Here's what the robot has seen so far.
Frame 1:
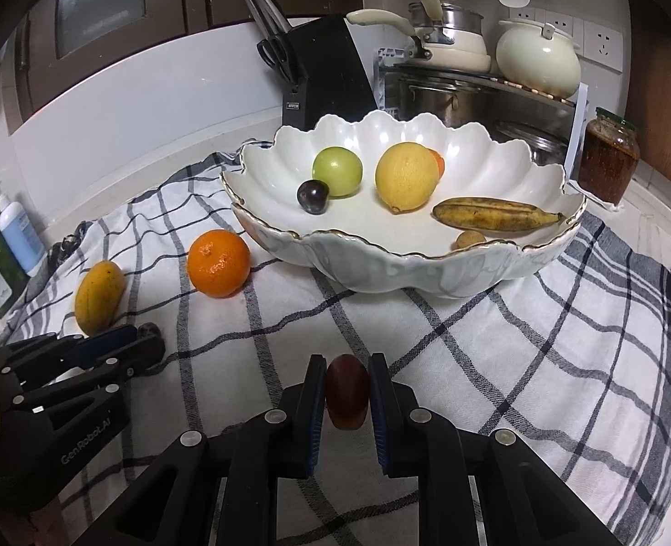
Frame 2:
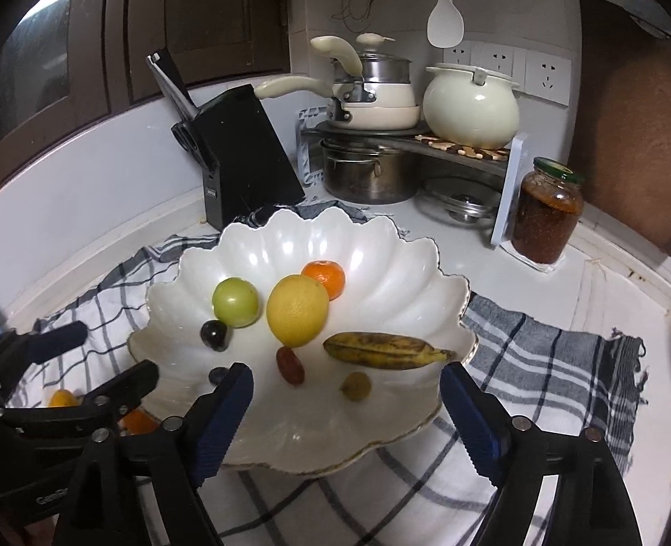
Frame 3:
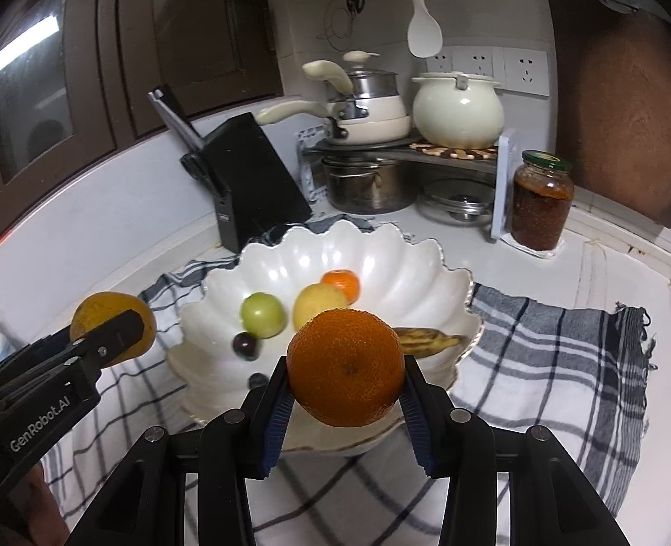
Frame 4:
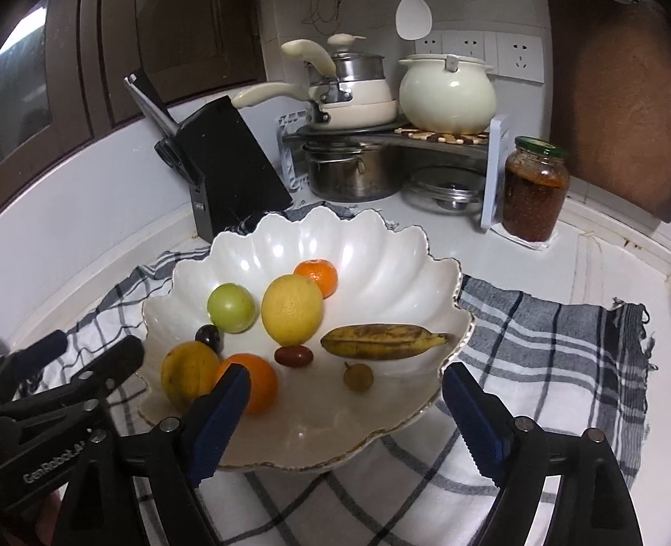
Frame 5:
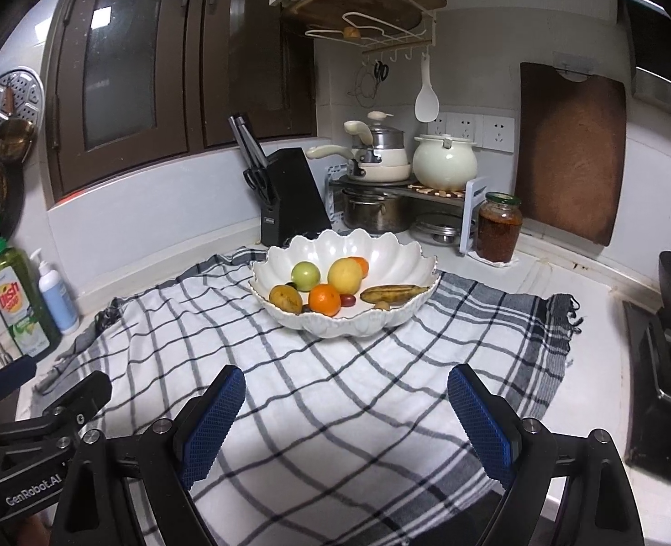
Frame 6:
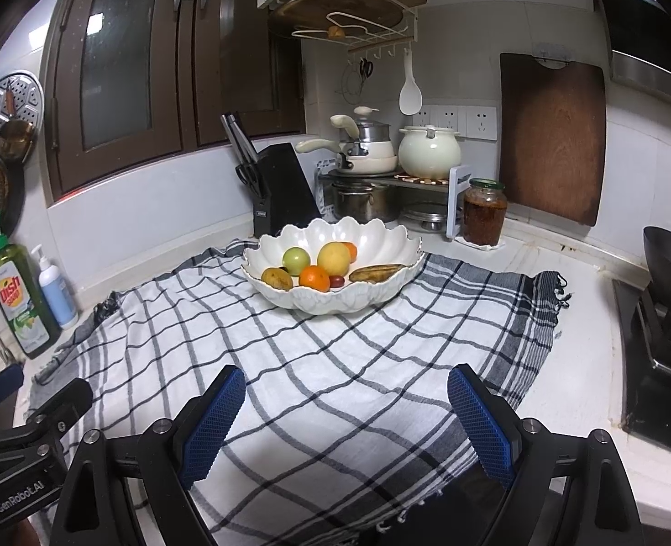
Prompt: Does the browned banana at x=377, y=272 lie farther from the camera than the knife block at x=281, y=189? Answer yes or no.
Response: No

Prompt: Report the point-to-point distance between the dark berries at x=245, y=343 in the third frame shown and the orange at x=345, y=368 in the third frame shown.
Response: About 197 mm

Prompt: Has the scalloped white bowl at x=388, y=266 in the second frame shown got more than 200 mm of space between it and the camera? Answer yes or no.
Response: Yes

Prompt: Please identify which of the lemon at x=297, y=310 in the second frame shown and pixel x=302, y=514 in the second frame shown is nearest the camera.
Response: Pixel x=302, y=514 in the second frame shown

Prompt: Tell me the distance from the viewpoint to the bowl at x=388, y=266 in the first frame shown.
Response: About 117 mm

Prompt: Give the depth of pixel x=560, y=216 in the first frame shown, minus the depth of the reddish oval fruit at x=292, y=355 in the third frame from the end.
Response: -67 mm

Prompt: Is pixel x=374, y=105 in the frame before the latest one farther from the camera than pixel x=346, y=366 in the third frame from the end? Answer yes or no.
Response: Yes

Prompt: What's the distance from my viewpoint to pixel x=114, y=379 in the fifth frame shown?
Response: About 291 mm

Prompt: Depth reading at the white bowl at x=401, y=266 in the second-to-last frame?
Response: About 484 mm

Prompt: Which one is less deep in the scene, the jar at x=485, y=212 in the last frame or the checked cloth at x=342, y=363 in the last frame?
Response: The checked cloth

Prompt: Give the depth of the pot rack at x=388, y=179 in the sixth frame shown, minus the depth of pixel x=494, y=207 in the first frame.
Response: 471 mm

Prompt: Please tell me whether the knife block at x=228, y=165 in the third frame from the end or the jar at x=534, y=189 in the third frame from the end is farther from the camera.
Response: The knife block

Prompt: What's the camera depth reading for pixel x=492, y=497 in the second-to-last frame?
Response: About 166 mm

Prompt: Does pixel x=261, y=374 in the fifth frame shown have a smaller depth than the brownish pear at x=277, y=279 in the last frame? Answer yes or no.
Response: Yes

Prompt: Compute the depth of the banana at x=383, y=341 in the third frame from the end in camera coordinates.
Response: About 201 mm

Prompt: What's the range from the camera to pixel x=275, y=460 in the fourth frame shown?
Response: About 127 mm

